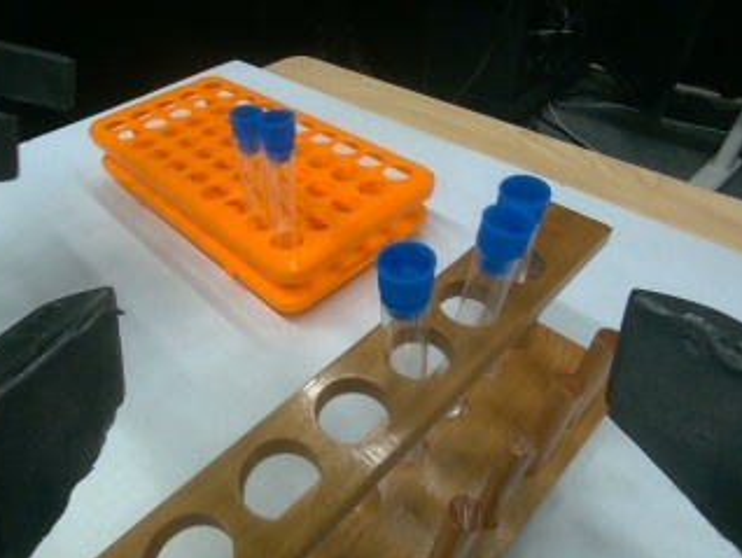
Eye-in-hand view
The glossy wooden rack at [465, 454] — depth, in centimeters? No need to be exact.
roughly 21 centimeters
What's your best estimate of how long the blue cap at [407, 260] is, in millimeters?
roughly 21 millimeters
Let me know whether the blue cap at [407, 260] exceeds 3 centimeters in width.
no
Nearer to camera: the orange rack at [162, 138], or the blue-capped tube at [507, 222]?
the blue-capped tube
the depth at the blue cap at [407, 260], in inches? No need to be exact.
roughly 6 inches
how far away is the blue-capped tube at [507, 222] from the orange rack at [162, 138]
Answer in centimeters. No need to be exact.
roughly 28 centimeters
